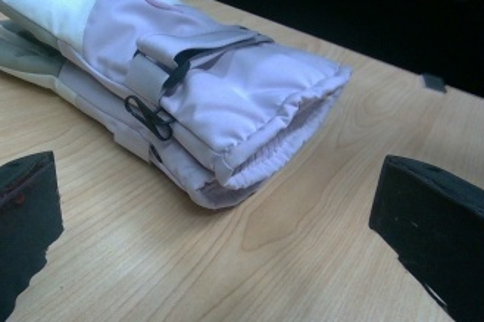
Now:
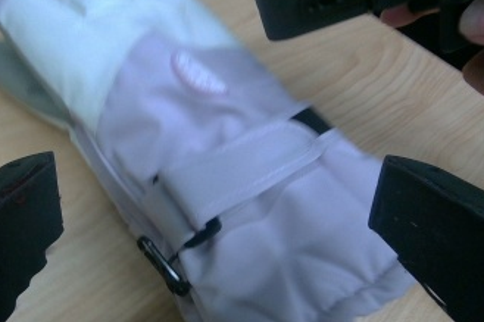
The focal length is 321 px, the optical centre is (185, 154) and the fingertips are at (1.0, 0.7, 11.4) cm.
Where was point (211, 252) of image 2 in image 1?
[186, 89]
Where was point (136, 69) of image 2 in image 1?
out of view
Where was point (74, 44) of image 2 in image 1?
out of view
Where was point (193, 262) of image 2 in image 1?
[174, 101]
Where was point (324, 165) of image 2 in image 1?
[261, 47]
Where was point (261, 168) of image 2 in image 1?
[215, 37]
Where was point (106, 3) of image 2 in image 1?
out of view
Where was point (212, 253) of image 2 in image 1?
[186, 89]
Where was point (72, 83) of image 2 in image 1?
[60, 15]
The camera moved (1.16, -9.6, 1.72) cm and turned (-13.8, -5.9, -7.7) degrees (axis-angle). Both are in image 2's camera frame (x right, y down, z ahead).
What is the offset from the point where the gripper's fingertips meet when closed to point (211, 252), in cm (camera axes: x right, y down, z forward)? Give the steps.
In image 1: (186, 89)
Lens distortion: small
With the camera's turn undone = (186, 89) rotated by (13.8, 5.9, 7.7) degrees = (236, 5)
Shift in y = 5 - 252 = -247 px
Pixels from centre = 5 - 154 = -149 px
Depth = (focal length · move down - pixels from centre · move ahead) / shift = (321 · (-9.6) - (-149) · 1.72) / (-247) = (-3081.6 - (-256.28)) / (-247) = -2825.32 / (-247) = 11.4 cm
Right of the camera = (x - centre x) · depth / focal length = (211 - 185) · 11.4 / 321 = 0.9 cm
Down from the camera = (y - centre y) · depth / focal length = (252 - 154) · 11.4 / 321 = 3.5 cm
Offset = (right, down, depth) - fingertips = (0.9, 3.5, 11.4) - (1.0, 0.7, 11.4) = (-0.1, 2.8, 0.0) cm
Between the fingers? no
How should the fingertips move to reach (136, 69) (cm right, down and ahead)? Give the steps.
In image 1: out of view, so can't triangulate
Depth ≈ 14.0 cm
Right of the camera = (x - centre x) · depth / focal length = (136 - 185) · 14.0 / 321 = -2.1 cm
Down from the camera = (y - centre y) · depth / focal length = (69 - 154) · 14.0 / 321 = -3.7 cm
Offset = (right, down, depth) - fingertips = (-2.1, -3.7, 14.0) - (1.0, 0.7, 11.4) = (-3.1, -4.4, 2.6) cm
Between the fingers? no
